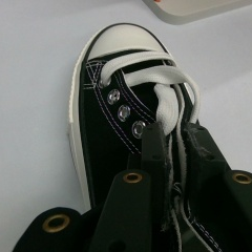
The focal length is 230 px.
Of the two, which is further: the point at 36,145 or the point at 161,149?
the point at 36,145

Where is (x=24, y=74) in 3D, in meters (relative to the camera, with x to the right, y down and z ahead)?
(-0.084, -0.043, 0.200)

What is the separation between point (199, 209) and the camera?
80 millimetres

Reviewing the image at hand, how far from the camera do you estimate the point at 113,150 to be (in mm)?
125

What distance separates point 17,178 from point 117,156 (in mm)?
77

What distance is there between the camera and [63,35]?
0.227 m

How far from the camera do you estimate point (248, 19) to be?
26.9cm

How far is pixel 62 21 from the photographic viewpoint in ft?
0.776

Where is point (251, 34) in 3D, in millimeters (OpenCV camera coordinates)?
(150, -110, 254)

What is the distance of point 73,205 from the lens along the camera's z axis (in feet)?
0.485

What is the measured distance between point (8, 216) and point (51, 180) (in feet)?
0.100

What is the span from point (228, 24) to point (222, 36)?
0.026 metres

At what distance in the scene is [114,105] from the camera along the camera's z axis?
0.136 m

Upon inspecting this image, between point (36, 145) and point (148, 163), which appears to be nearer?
point (148, 163)

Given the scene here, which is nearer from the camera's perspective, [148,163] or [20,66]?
[148,163]

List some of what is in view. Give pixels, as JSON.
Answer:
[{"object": "white laces", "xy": [167, 105]}]

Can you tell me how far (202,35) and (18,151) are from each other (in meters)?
0.213

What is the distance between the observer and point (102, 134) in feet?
0.427
